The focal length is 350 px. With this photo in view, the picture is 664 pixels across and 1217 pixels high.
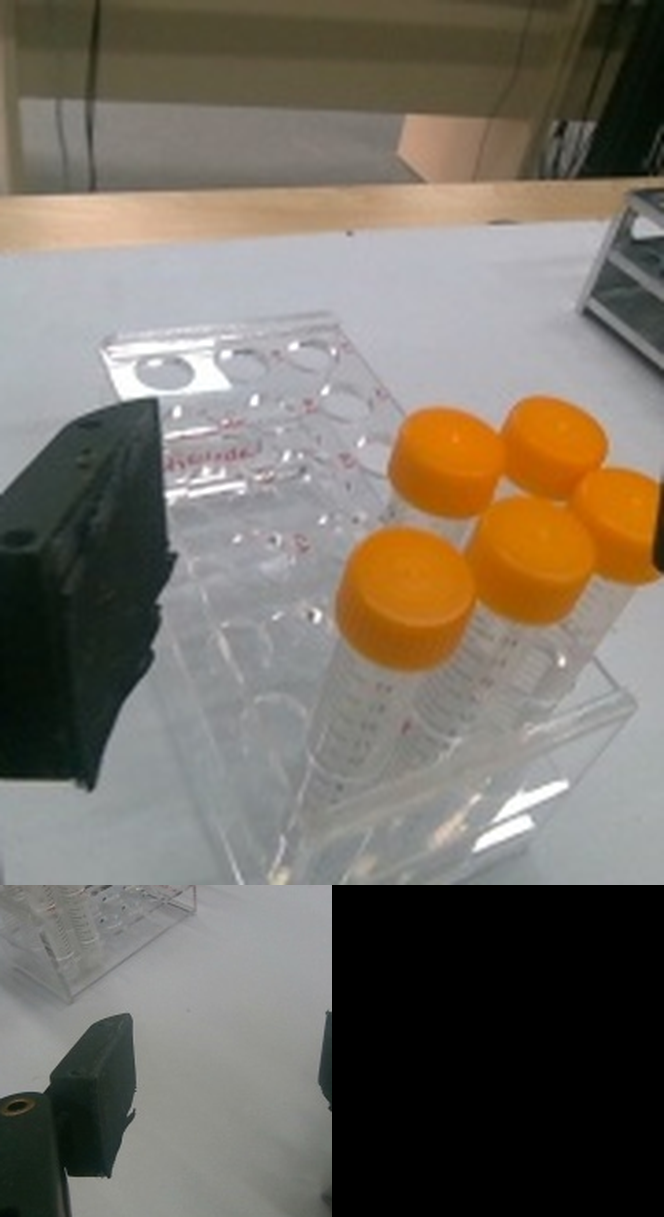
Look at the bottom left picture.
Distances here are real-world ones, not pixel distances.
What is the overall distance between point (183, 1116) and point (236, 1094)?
0.114 ft

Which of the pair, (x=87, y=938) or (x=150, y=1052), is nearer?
(x=150, y=1052)

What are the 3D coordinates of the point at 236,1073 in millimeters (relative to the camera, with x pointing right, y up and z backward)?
(45, -14, -219)

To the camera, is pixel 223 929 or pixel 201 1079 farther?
pixel 223 929

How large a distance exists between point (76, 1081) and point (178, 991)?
0.204 metres

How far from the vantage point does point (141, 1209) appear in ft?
0.584

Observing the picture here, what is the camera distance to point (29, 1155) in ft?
0.198

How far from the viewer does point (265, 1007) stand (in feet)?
0.818

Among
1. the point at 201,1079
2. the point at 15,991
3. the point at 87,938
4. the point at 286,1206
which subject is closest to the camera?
the point at 286,1206

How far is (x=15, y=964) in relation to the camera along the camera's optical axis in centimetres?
30.9

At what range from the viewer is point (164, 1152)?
0.194 metres

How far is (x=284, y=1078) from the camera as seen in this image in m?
0.212

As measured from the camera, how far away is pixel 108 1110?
0.265 ft

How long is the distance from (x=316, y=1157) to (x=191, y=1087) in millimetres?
81

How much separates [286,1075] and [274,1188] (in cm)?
7.0

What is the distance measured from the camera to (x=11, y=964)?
0.310 meters

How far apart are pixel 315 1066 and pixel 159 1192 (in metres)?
0.120

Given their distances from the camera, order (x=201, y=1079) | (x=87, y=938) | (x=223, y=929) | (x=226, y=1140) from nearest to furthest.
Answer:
(x=226, y=1140) < (x=201, y=1079) < (x=87, y=938) < (x=223, y=929)

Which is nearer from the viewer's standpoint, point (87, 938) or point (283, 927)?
point (87, 938)

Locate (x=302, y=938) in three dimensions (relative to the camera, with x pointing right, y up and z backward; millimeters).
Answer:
(119, 98, -292)

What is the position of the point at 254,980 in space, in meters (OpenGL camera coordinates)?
(0.070, 0.055, -0.267)

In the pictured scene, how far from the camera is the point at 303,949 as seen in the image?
283 millimetres

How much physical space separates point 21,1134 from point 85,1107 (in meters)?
0.014
